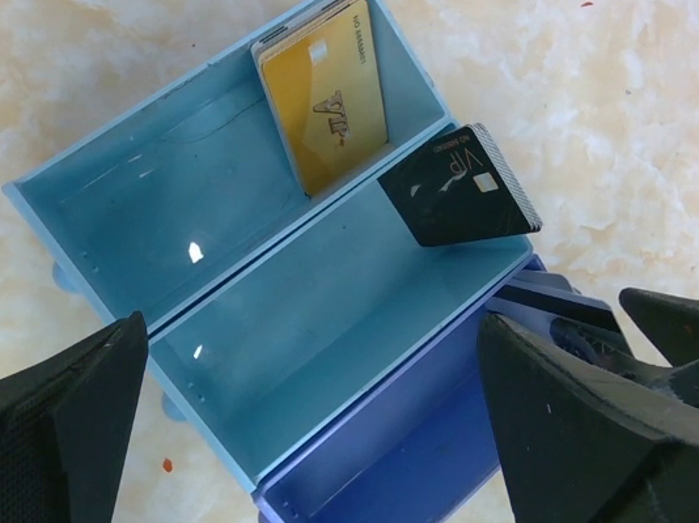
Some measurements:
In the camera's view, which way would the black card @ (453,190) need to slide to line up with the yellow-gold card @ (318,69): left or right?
left
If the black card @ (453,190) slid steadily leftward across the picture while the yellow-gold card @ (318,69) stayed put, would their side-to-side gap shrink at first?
yes
